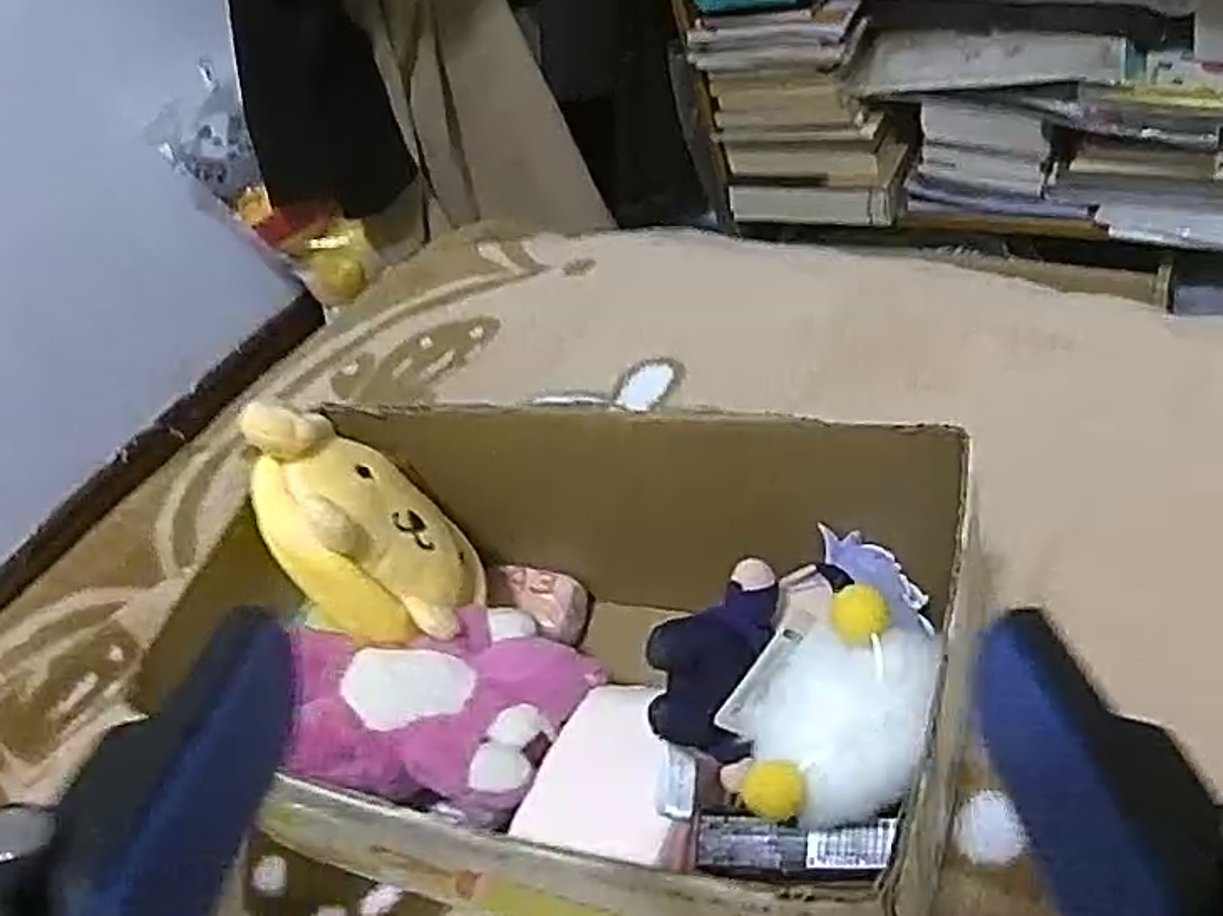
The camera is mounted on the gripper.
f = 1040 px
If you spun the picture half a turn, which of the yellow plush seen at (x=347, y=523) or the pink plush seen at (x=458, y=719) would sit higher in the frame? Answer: The pink plush
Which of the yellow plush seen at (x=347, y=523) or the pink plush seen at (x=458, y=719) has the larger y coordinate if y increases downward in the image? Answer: The pink plush
